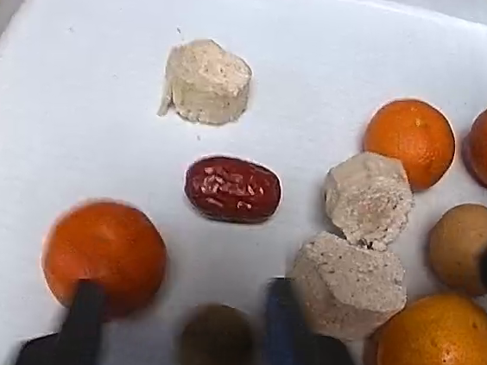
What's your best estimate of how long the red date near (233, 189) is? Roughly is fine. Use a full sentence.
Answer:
Along its longest axis, the red date near (233, 189) measures 0.03 m.
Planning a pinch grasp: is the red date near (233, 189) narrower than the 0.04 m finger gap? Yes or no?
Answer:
Yes
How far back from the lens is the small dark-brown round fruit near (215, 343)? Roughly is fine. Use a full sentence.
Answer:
The camera is separated from the small dark-brown round fruit near (215, 343) by 0.14 m.
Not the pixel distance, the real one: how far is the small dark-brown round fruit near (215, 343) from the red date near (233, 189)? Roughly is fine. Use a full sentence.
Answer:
The small dark-brown round fruit near (215, 343) and the red date near (233, 189) sit about 0.04 m from each other.
